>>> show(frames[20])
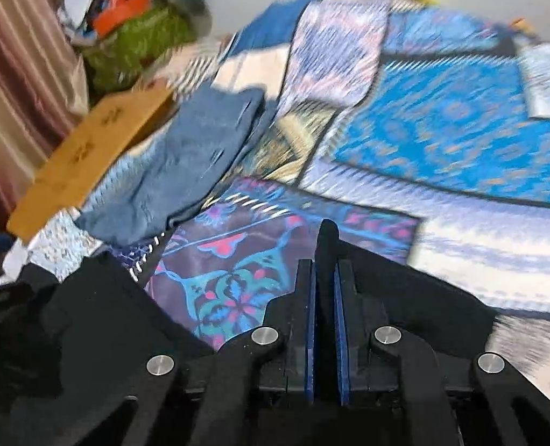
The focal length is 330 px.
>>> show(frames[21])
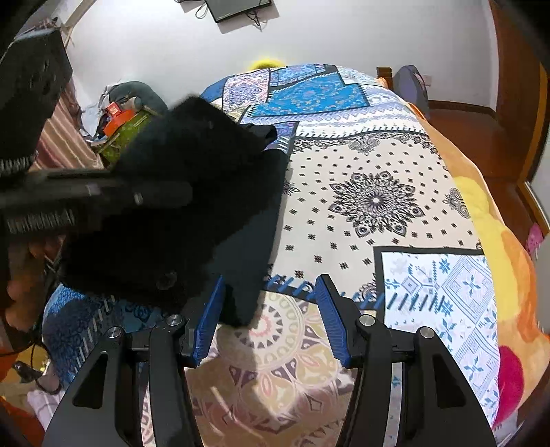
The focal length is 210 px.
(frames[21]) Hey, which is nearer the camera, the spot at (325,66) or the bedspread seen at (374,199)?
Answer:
The bedspread seen at (374,199)
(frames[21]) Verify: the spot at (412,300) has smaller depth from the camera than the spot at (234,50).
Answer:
Yes
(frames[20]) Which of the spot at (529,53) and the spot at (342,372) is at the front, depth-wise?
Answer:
The spot at (342,372)
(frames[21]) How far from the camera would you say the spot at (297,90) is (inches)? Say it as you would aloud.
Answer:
Nineteen inches
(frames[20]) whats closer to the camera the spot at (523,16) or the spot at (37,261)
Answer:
The spot at (37,261)
